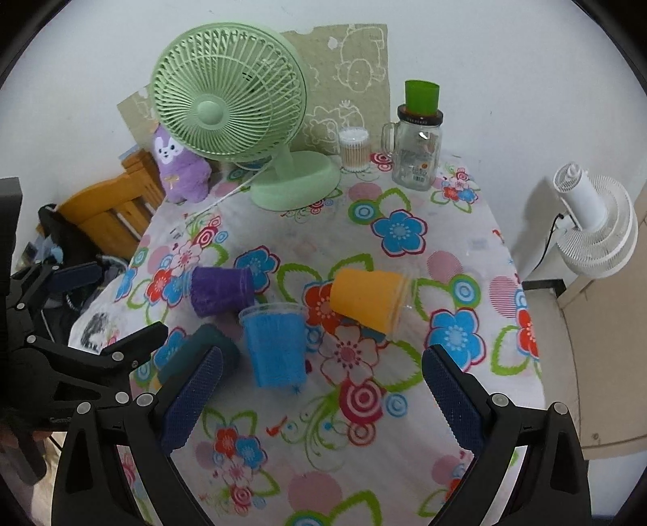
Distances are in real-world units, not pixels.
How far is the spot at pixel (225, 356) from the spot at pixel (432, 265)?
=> 0.281 meters.
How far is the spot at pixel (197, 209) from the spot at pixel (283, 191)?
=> 0.202 meters.
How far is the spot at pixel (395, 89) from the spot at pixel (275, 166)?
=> 0.275 meters.
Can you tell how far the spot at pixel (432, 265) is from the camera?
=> 0.313 meters.
